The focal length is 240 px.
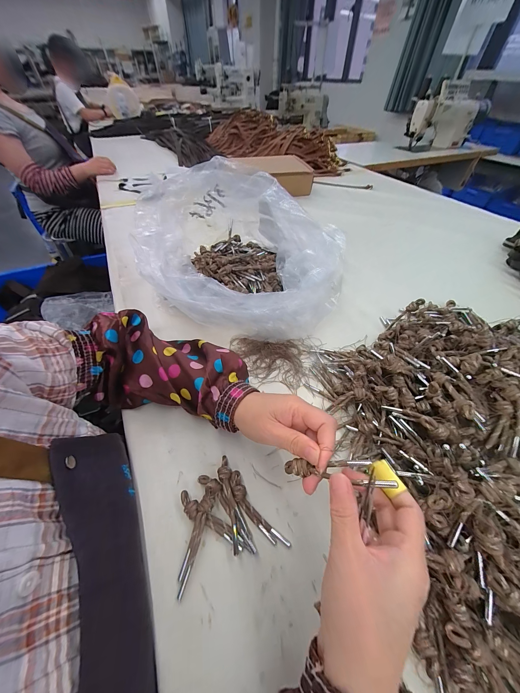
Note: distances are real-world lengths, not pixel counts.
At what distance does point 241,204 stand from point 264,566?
0.624 meters

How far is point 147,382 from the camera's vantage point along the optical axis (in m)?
0.303

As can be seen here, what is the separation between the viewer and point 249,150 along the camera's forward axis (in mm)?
1406

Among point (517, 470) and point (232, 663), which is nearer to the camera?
point (232, 663)

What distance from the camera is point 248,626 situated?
0.209 metres

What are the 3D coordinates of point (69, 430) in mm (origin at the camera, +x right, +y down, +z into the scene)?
(-198, 87, 245)

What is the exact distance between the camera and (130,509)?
0.795ft

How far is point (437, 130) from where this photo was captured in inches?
60.38

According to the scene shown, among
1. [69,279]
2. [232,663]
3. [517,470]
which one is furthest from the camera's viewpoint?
[69,279]

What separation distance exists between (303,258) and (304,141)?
3.729ft

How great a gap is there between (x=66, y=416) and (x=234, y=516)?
0.673 ft

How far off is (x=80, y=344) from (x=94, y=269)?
1.160 meters

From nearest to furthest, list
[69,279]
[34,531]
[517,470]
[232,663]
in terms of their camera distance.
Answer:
[34,531] → [232,663] → [517,470] → [69,279]

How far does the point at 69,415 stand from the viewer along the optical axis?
0.819 feet

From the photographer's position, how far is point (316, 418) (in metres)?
0.213

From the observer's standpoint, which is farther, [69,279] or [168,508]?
[69,279]

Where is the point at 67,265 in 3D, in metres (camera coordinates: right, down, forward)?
(-0.937, -0.393, 1.151)

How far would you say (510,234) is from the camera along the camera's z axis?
67.1 cm

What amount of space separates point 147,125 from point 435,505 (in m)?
2.678

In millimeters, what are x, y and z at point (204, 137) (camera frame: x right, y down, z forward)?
(-381, -1443, 1629)

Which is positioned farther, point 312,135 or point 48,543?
point 312,135

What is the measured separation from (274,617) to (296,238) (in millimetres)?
504

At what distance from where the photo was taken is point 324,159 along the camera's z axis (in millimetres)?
1181
